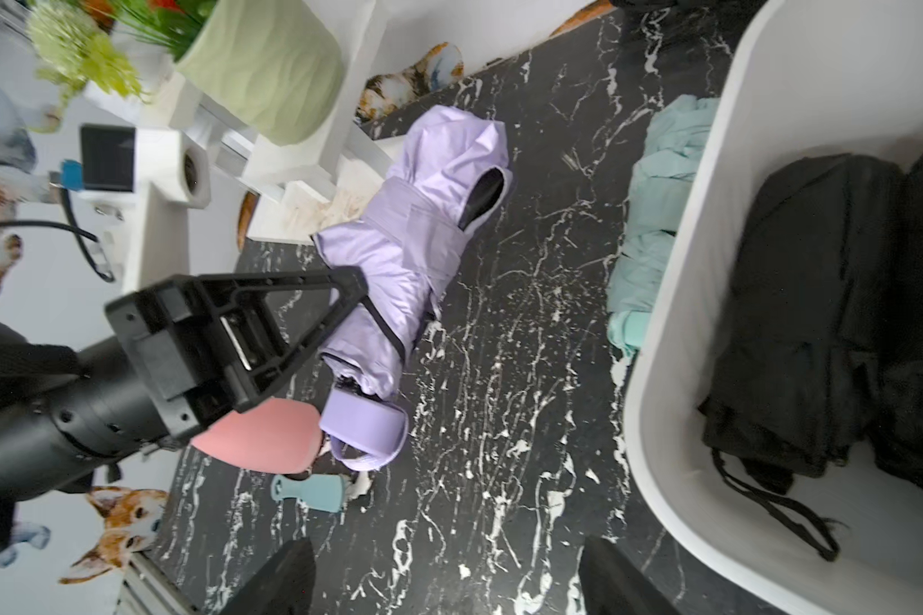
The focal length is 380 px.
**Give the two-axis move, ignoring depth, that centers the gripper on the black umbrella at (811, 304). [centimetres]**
Roughly 18.2 centimetres to the right and 1.9 centimetres up.

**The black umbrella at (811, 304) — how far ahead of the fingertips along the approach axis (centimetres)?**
Around 11.7 centimetres forward.

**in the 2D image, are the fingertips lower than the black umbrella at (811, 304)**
Yes.

